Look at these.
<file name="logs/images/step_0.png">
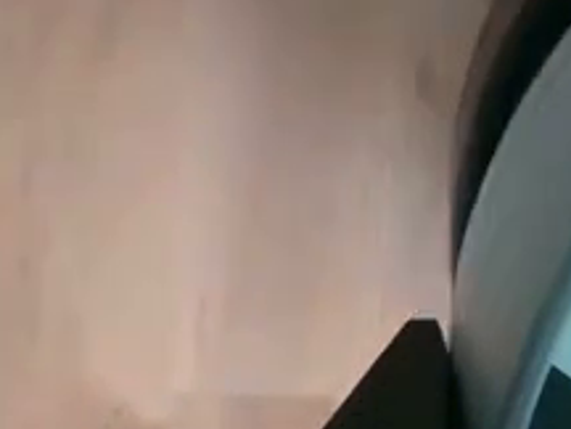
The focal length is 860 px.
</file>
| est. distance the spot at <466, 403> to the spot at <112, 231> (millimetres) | 132 |
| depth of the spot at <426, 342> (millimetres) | 96 |
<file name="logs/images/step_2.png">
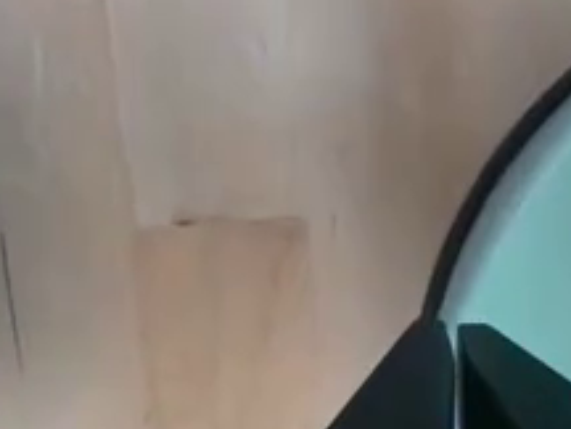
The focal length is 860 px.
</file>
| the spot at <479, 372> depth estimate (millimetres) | 89 |
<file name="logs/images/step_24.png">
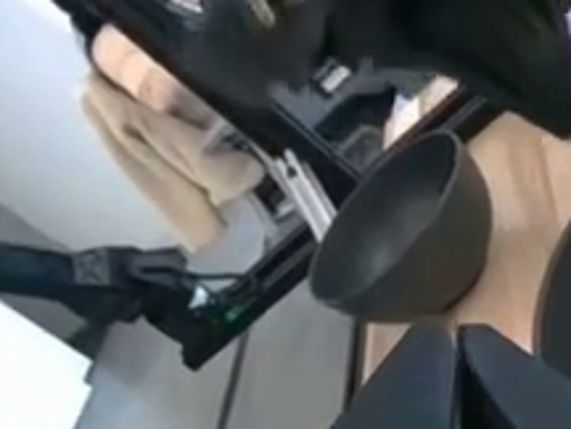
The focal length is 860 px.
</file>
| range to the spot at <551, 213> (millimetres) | 571 |
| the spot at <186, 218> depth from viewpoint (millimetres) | 2561 |
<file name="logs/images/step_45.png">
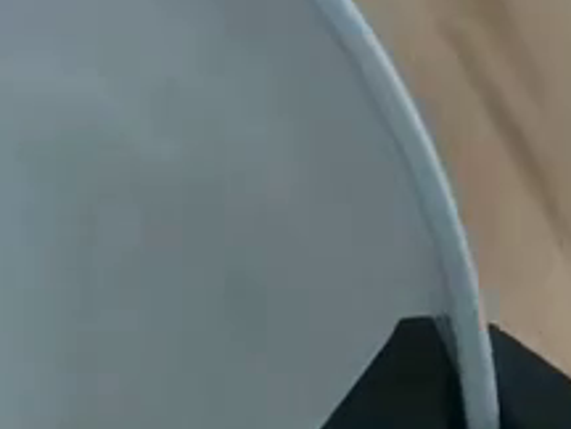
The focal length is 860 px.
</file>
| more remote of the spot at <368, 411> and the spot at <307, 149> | spot at <307, 149> |
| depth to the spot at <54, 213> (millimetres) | 139 |
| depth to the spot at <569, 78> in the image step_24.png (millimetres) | 281 |
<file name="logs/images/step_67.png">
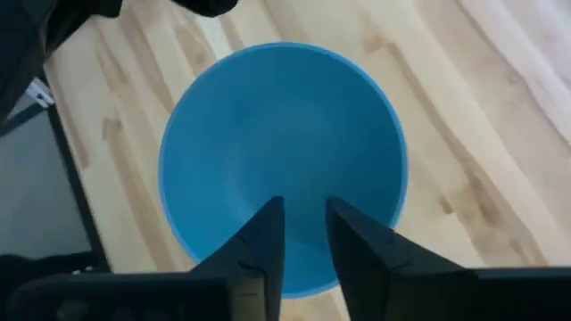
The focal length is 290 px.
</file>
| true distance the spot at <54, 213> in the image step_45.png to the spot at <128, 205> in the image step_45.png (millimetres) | 14 |
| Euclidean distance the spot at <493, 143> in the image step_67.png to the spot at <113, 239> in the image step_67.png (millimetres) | 524 |
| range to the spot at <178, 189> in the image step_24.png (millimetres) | 2527 |
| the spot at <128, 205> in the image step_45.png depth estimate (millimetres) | 133 |
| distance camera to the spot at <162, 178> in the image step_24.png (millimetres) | 2525 |
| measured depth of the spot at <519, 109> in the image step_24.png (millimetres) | 293 |
